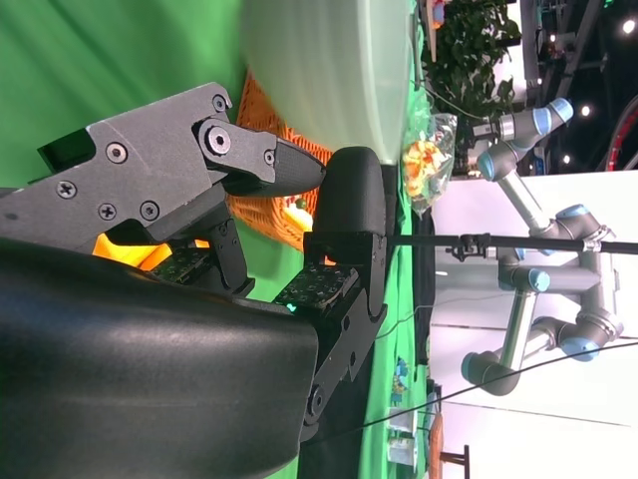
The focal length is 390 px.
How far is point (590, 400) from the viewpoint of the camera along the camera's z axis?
1.60m

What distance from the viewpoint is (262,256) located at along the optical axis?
19.51 inches

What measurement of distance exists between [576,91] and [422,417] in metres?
4.73

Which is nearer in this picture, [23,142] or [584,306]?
[23,142]

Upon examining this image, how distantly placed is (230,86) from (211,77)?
0.04 m

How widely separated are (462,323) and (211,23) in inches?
66.06

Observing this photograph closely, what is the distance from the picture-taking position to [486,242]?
32.53 inches

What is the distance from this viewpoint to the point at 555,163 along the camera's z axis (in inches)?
180.03

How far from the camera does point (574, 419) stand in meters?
1.61

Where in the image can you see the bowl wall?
[339,71]

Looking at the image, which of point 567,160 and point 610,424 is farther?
point 567,160

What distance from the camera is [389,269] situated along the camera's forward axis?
0.88 m

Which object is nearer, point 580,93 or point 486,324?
point 486,324

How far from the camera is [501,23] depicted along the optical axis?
3.94m

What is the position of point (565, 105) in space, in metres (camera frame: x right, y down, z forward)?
(0.710, -0.390, 1.127)

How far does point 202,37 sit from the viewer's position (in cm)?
39.6

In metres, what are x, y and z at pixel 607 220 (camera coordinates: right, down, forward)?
(1.219, -0.078, 1.649)

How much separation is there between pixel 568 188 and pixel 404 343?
4.198 ft
